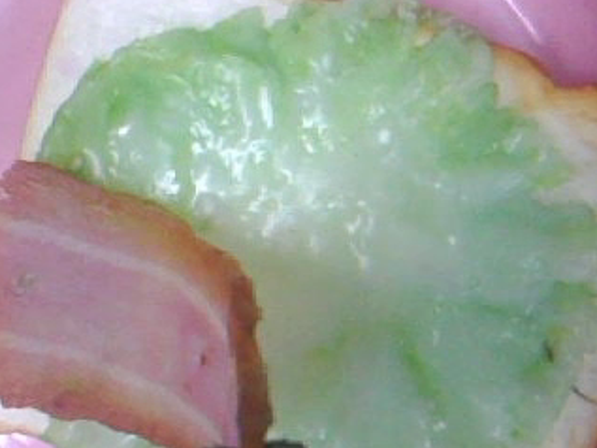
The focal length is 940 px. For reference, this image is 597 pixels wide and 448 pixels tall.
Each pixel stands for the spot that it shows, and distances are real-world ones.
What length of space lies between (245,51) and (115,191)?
0.125 feet

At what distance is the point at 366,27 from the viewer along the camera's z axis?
7.40 inches

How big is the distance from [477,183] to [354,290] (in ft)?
0.102

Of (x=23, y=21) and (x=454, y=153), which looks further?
(x=23, y=21)

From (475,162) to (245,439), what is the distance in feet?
0.296

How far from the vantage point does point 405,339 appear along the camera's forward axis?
18.4cm

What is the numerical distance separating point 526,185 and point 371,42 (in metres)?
0.041

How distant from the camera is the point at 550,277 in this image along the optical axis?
0.609 ft

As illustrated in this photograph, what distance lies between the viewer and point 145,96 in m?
0.192

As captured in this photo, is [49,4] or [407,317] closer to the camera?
[407,317]

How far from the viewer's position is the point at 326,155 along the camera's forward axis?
187 millimetres

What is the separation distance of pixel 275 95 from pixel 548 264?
0.063m

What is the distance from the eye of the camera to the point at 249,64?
19.0 cm

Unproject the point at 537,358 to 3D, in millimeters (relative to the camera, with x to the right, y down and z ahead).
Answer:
(46, 26, 185)

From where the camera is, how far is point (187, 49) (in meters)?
0.192

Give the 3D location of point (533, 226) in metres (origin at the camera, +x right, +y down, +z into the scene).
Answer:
(0.045, 0.001, 0.186)

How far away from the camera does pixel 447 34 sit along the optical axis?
18.7 centimetres

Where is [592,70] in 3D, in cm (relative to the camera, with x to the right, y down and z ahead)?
(5.8, -3.0, 19.5)

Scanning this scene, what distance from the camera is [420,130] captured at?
185 millimetres

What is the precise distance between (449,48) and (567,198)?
0.037 metres
